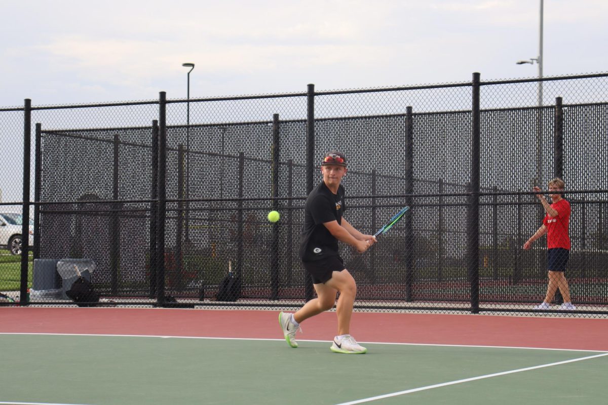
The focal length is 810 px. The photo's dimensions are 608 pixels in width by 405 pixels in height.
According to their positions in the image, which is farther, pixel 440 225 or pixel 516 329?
pixel 440 225

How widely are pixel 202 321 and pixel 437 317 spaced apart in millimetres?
3002

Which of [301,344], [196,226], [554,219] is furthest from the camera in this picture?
[196,226]

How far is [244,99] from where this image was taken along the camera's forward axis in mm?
11227

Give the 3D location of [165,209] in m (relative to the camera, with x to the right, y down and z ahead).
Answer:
(-2.06, 0.10, 12.06)

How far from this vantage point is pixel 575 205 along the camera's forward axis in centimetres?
1145

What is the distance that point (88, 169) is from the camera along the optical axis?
13047 mm

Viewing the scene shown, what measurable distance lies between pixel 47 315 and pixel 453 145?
19.9 ft

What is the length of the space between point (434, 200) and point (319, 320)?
2.81 meters

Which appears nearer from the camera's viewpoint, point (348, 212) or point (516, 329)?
point (516, 329)

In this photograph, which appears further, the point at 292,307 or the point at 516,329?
the point at 292,307

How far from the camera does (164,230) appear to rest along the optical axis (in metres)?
11.8

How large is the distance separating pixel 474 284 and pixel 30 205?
6.89 m

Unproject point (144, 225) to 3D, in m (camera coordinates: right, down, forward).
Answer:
(-2.48, 0.36, 12.56)

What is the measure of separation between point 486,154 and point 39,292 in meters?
7.14

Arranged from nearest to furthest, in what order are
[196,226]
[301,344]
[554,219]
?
[301,344]
[554,219]
[196,226]

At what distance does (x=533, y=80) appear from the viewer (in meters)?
9.76

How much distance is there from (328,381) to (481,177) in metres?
6.12

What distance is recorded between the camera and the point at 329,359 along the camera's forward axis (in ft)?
22.2

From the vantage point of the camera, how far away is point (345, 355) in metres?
7.02

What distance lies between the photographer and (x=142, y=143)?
42.0ft

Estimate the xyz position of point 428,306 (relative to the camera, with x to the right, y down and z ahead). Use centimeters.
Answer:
(171, 142, 1106)

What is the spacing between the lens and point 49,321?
10.2m
